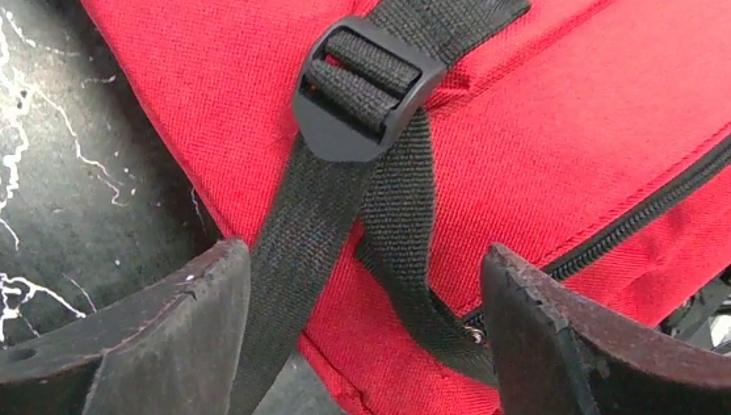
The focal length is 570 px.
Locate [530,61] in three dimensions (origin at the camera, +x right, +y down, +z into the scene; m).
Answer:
(0.047, -0.042, 0.160)

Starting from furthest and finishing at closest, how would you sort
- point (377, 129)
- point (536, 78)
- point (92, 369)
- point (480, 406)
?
point (480, 406), point (536, 78), point (377, 129), point (92, 369)

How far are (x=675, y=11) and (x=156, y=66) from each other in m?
0.158

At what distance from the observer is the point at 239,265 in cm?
13.9

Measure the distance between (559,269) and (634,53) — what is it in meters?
0.069

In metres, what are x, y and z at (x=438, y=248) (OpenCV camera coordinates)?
(0.021, 0.012, 0.162)

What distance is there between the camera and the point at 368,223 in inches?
6.22

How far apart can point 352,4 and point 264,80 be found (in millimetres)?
33

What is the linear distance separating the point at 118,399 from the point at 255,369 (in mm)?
110

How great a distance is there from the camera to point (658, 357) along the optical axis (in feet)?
0.242

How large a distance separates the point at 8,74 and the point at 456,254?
0.179m

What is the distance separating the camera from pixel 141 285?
23.9 centimetres

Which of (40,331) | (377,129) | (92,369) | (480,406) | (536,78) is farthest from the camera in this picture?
(40,331)

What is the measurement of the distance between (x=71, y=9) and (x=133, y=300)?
0.555 ft

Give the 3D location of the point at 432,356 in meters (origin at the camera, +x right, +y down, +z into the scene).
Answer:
(0.021, 0.045, 0.174)

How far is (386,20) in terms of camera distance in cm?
14.8

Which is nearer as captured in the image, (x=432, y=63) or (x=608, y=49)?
(x=432, y=63)

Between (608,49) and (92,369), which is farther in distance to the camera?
(608,49)

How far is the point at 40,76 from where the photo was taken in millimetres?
216

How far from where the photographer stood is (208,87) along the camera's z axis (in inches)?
6.38

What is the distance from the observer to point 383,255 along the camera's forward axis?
16.0 centimetres

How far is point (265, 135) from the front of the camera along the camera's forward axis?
0.162 metres
